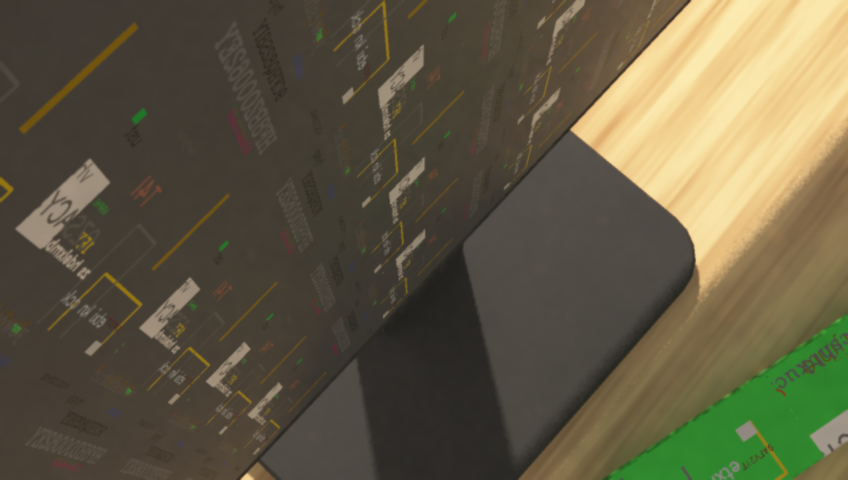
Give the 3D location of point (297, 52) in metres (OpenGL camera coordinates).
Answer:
(-0.022, 0.033, -0.194)

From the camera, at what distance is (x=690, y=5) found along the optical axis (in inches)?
22.95

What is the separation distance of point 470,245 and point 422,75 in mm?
281

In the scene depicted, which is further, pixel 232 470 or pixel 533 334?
pixel 533 334

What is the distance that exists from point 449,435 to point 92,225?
13.89 inches

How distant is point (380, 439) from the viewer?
51.2 centimetres

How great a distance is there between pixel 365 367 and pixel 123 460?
0.788ft

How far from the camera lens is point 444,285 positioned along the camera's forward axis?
0.532m

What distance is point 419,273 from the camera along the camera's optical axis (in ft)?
1.413

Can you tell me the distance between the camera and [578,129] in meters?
0.564

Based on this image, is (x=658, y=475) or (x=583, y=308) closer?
(x=658, y=475)

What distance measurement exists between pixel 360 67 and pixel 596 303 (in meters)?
0.326

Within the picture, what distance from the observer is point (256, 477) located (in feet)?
1.698

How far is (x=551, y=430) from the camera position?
1.683ft

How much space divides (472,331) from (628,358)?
0.076 meters

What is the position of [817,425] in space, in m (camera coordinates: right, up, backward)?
(0.171, -0.080, -0.486)

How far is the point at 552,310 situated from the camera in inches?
20.80

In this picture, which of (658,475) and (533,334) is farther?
(533,334)

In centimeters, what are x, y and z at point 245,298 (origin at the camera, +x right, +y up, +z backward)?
(-4.3, -1.4, -27.2)

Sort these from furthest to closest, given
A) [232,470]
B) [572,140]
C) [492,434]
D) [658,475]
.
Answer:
[572,140]
[492,434]
[658,475]
[232,470]

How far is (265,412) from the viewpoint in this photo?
1.260ft

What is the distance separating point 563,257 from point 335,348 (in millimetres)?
168

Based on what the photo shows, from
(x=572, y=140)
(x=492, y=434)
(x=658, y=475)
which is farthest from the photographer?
(x=572, y=140)
